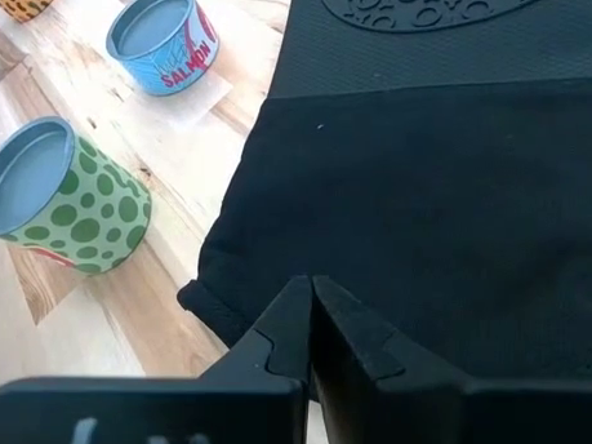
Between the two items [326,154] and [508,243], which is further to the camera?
[326,154]

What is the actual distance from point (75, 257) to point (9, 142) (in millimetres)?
70

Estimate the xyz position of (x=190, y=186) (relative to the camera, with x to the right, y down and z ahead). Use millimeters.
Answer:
(-59, -20, 229)

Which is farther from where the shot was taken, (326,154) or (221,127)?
(221,127)

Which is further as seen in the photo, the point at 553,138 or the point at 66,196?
the point at 66,196

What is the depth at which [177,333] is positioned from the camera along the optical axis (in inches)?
7.53

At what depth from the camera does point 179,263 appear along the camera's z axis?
0.683ft

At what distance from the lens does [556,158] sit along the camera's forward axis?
0.490 ft

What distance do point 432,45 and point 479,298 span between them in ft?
0.375

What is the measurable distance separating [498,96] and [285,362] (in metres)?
0.149

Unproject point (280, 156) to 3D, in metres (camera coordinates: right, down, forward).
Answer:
(-0.007, -0.030, 0.192)

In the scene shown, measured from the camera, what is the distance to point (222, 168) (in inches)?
8.90

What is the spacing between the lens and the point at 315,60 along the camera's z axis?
213 mm

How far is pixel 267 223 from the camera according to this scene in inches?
7.05

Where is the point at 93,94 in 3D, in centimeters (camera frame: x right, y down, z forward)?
(-15.1, -9.4, 30.2)

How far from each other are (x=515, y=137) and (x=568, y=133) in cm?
1.6

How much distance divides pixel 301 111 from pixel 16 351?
0.202 meters

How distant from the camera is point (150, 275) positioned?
0.693ft

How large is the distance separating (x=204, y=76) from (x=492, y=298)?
0.211m

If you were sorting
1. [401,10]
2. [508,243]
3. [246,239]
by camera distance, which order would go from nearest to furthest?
[508,243] → [246,239] → [401,10]

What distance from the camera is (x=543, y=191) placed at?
0.478ft

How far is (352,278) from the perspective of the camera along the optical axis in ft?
0.514

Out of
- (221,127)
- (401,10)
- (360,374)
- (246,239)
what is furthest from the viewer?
(221,127)
